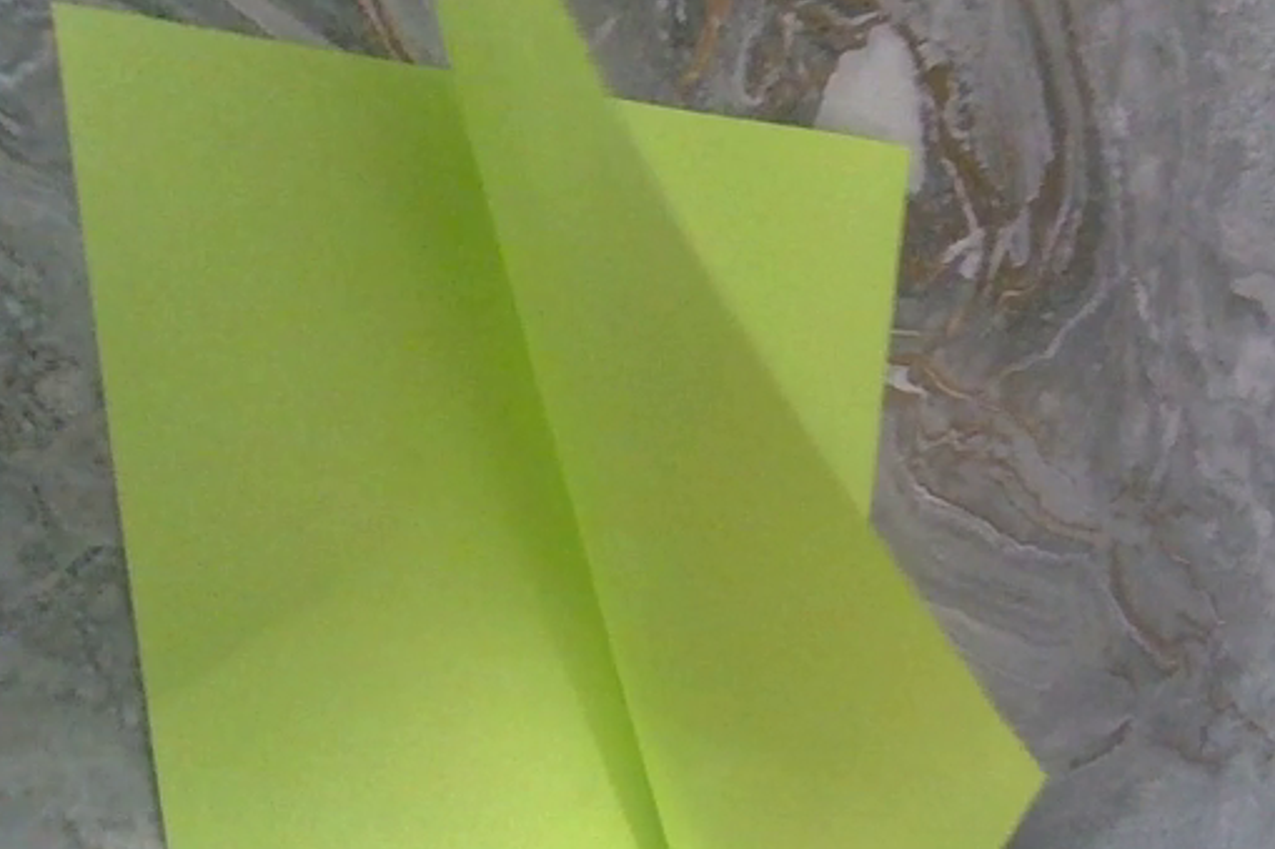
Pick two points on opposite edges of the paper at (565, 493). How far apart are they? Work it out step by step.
Actual size ≈ 9.6 cm
Opposite edges: (129, 552), (873, 452)
Apparent size = √((873 - 129)² + (552 - 452)²) = 751 px
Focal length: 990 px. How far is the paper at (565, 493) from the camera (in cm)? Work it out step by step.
Distance = focal length × actual size / apparent size = 990 × 9.6 / 751 = 12.7 cm
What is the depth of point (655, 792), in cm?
13.7
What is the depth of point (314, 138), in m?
0.090
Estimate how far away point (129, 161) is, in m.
0.082
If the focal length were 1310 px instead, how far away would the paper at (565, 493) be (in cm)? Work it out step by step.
Distance = focal length × actual size / apparent size = 1310 × 9.6 / 751 = 16.7 cm
